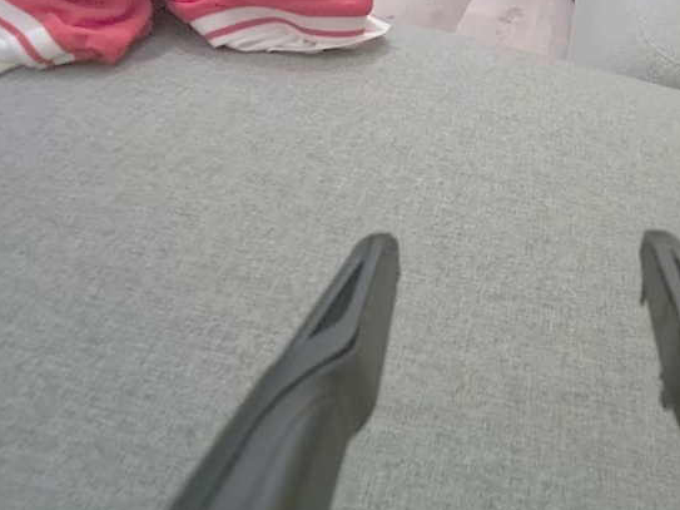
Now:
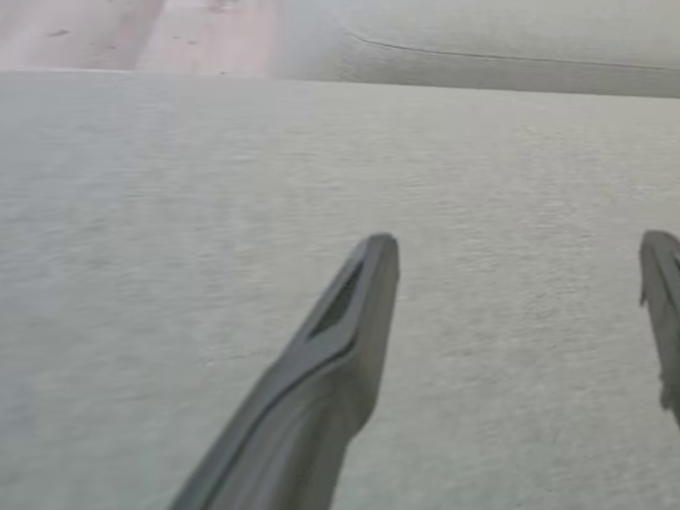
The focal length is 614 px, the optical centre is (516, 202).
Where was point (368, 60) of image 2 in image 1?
[670, 78]
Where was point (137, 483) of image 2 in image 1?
[604, 265]
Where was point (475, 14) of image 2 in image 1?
out of view
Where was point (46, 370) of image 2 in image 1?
[545, 198]
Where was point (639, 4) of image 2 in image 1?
out of view
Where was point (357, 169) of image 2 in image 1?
out of view
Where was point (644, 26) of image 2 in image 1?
out of view
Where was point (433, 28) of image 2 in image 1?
out of view
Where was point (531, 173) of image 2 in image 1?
out of view
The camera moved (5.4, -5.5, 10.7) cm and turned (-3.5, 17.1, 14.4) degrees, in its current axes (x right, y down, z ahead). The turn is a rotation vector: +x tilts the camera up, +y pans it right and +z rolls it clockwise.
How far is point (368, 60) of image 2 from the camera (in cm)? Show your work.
Same point in image 1: (670, 78)
Lens distortion: small
With the camera's turn undone = (670, 78) rotated by (3.5, -17.1, -14.4) degrees = (446, 30)
Disparity in x = 446 - 368 = 78 px
Pixels from centre = 446 - 516 = -70 px
Depth = (focal length * move right - pixels from centre * move ahead) / disparity = (614 * 5.4 - (-70) * 10.7) / 78 = (3315.6 - (-749)) / 78 = 4064.6 / 78 = 52.1 cm
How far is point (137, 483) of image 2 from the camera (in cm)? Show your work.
Same point in image 1: (604, 265)
Lens distortion: too large to triangulate
Depth by eye ~ 13.9 cm
